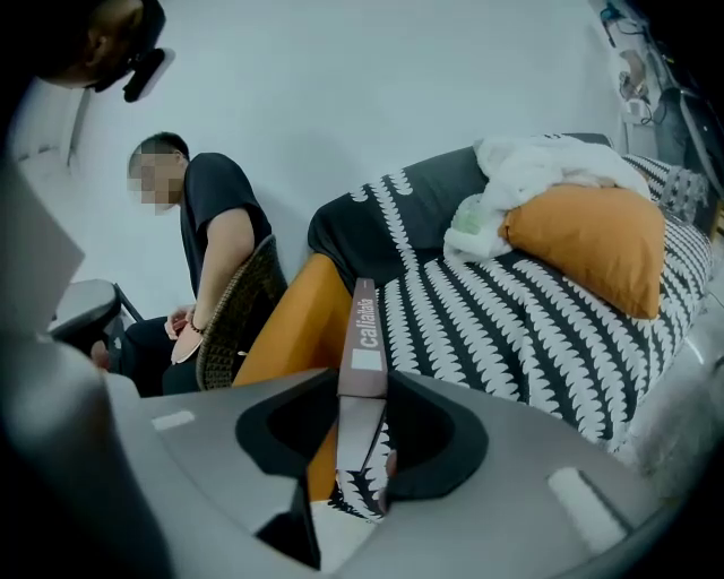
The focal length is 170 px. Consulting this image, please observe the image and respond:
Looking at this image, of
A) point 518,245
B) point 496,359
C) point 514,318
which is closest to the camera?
point 496,359

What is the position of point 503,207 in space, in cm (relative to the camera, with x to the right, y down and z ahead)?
(31.9, -18.4, 31.2)

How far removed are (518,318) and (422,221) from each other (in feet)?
1.15

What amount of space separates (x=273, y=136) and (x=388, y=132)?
1.185ft

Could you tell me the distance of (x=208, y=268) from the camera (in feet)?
0.90

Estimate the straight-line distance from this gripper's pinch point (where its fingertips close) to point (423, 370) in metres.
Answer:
0.20

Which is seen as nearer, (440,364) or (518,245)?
(440,364)

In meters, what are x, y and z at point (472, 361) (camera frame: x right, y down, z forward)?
(0.167, 0.114, 0.232)

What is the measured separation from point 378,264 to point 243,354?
427mm

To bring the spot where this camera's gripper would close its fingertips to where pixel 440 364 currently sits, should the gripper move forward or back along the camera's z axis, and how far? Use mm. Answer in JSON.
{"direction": "forward", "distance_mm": 148}

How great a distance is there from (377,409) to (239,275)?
33.0 cm

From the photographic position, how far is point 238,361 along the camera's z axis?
303mm

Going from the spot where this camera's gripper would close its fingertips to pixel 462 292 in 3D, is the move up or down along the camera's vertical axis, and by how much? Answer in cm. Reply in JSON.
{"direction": "up", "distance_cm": 4.3}

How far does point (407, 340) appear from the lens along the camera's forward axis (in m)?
0.32

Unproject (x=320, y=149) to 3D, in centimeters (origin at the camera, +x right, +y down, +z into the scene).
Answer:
(-13.3, -42.4, 44.1)

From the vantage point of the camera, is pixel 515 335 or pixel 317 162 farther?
pixel 317 162

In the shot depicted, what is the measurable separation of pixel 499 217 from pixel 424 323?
31.3 cm

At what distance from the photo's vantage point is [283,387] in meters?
0.07

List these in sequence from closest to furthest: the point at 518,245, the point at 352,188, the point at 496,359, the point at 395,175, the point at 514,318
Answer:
the point at 496,359
the point at 514,318
the point at 518,245
the point at 395,175
the point at 352,188

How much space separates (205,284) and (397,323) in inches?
16.49

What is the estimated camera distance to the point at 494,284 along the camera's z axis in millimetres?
323

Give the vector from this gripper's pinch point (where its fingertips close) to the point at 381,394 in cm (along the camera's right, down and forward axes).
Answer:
(1.8, 1.1, -1.2)

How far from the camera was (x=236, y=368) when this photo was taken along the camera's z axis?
0.993 ft

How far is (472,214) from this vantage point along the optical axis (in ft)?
1.22

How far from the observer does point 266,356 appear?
22.5 cm

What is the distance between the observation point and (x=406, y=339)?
327 millimetres

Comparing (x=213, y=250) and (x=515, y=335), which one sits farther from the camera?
(x=213, y=250)
